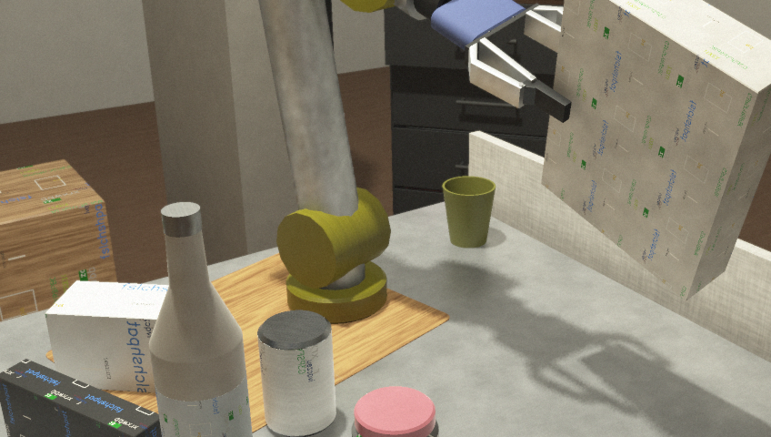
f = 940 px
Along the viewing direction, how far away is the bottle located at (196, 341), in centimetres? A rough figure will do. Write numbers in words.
seventy-four centimetres
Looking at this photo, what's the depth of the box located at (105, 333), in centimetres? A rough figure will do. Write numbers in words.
one hundred one centimetres
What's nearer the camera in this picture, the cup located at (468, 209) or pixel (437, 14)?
pixel (437, 14)
